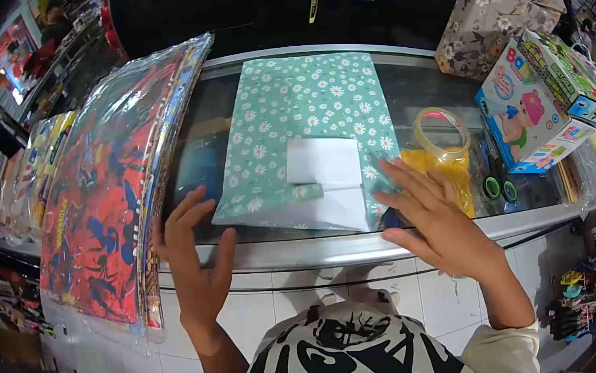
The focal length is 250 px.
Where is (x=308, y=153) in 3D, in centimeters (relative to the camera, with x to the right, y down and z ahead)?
(1.2, -4.0, 29.0)

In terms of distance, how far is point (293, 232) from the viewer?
1.217 ft

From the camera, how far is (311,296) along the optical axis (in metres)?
1.185

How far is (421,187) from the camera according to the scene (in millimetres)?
223

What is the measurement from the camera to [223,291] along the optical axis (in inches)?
8.92

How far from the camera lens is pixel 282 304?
3.869 feet

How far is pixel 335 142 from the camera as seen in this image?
29.6 cm

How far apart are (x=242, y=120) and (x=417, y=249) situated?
0.916ft

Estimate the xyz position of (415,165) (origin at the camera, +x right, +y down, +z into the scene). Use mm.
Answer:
(244, -47, 468)

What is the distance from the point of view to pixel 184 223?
202mm

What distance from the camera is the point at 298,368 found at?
197 mm

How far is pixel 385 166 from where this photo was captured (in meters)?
0.249

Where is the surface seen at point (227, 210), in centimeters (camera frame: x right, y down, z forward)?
(-7.3, 2.4, 24.2)
